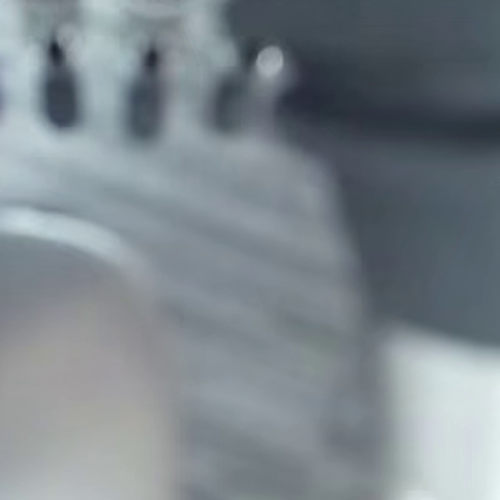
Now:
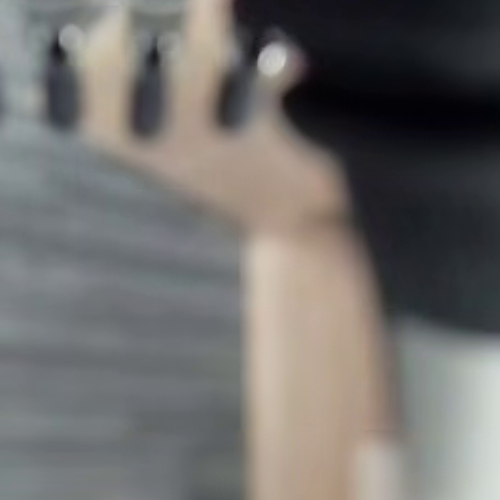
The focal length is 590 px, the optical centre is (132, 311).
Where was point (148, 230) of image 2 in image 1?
hidden
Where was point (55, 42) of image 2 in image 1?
on the gripper
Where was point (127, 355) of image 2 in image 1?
[277, 237]
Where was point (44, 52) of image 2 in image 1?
on the gripper
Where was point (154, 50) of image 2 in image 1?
on the gripper
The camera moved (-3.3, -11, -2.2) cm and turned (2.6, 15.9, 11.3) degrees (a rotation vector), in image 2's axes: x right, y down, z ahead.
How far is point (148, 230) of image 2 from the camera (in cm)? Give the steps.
In image 1: hidden, so can't triangulate
Depth by eye ≈ 69.4 cm
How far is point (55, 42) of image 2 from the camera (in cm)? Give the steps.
In image 1: it moves with the camera, so can't triangulate
Depth by eye ≈ 14.1 cm
